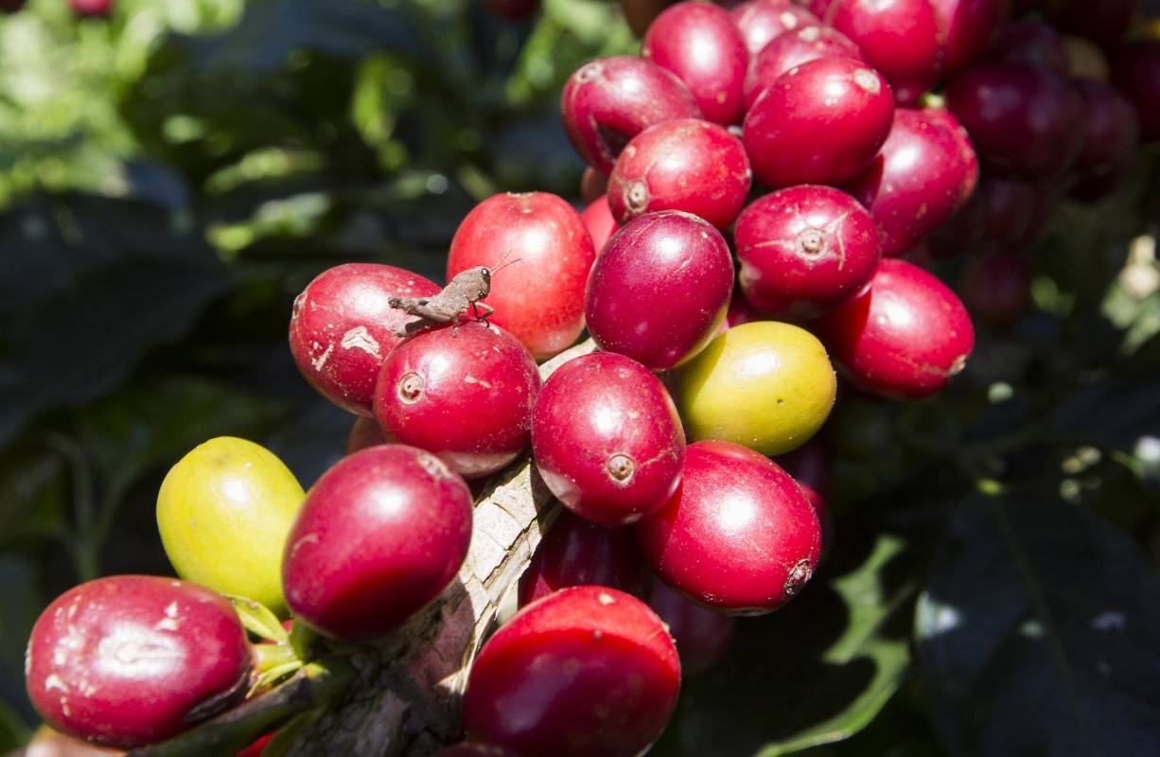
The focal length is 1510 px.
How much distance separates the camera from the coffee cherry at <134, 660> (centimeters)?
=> 10.8 centimeters.
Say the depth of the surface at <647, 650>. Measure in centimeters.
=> 11.3 centimeters.
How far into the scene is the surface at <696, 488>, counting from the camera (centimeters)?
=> 12.3 centimeters.
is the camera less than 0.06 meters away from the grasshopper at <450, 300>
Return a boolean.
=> False
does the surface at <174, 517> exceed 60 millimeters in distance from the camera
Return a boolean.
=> True
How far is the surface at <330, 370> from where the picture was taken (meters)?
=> 0.125 meters.
